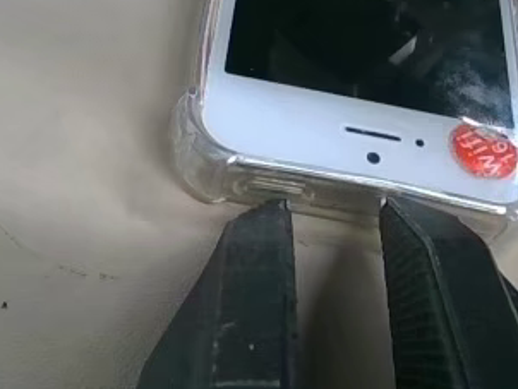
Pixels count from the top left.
The estimated width of the small red sticker is 0.4 inches.
Measured from the camera, the small red sticker is 4.2 inches away.
